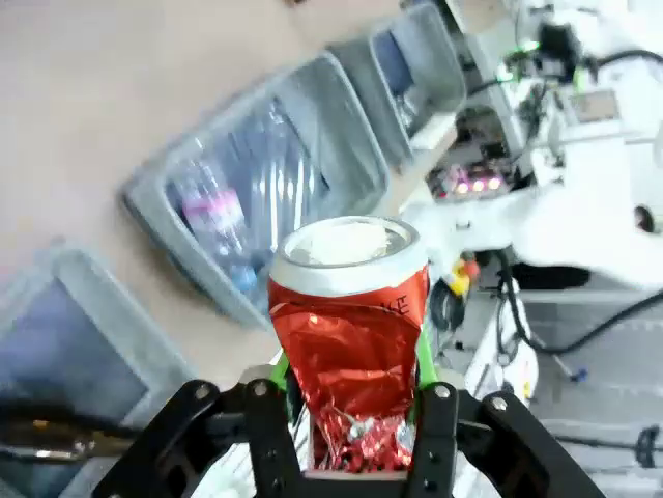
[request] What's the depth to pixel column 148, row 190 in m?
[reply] ~0.290m
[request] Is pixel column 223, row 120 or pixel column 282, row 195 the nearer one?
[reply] pixel column 223, row 120
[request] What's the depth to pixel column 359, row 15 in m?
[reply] ~0.614m
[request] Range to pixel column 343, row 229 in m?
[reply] ~0.130m
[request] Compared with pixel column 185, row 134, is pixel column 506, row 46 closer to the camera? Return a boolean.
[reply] false
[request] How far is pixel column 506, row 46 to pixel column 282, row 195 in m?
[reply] ~1.900m
